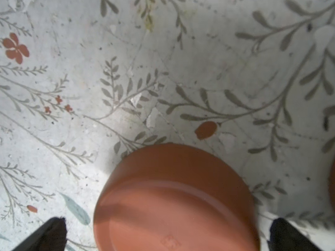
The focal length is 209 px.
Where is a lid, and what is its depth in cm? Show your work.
Location: (181, 240)
Endpoints: (93, 222), (256, 222)
Size in pixels = 256 − 93 = 163 px
Physical size ≈ 7.5 cm
Depth = focal length × physical size / size in pixels = 209 × 7.5 / 163 = 9.6 cm
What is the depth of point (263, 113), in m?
0.090
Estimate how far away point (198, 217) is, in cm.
8.5
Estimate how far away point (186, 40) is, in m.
0.087
